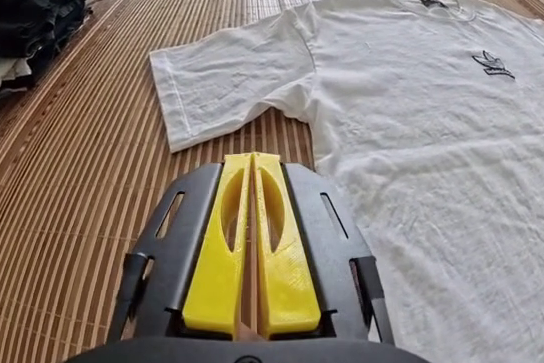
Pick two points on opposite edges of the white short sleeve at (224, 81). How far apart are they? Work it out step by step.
Actual span ≈ 23.7 cm
Edge pixels: (159, 98), (312, 60)
Span in the image = sqrt((312 - 159)^2 + (98 - 60)^2) = 158 px
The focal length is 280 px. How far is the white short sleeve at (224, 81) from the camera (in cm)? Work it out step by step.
Depth = focal length * actual span / span in the image = 280 * 23.7 / 158 = 42.0 cm
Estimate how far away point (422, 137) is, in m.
0.290
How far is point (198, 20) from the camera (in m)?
0.575
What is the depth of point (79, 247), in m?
0.257
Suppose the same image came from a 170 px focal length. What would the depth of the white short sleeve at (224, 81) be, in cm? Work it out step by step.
Depth = focal length * actual span / span in the image = 170 * 23.7 / 158 = 25.5 cm
